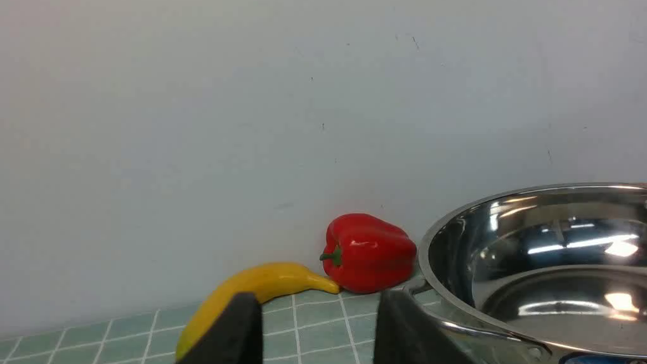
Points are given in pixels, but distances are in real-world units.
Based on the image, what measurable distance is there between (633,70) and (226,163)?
16.87 inches

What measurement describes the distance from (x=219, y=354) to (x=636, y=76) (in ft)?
2.078

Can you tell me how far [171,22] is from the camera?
53.0 cm

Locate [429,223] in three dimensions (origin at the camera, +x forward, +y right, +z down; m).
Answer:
(0.649, 0.119, 0.047)

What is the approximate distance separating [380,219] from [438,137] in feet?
0.348

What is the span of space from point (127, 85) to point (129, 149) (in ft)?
0.217

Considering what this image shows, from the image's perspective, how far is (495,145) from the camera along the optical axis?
61.9cm

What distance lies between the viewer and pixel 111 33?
1.733 feet

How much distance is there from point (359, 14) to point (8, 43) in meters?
0.327

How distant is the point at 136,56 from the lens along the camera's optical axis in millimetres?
538

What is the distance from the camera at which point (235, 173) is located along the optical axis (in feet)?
1.954

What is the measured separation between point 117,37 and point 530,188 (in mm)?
427

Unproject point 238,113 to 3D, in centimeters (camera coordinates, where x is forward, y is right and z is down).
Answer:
(57.0, -8.5, -6.8)

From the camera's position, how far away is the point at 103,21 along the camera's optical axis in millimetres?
524

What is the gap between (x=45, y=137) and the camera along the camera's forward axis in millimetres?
560

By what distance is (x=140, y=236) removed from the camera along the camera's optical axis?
61.3cm

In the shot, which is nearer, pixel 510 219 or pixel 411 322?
pixel 411 322

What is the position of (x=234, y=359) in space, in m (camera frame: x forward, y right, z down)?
(0.086, -0.013, 0.027)

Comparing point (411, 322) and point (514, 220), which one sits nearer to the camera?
point (411, 322)

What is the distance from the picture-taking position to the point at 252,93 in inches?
22.19
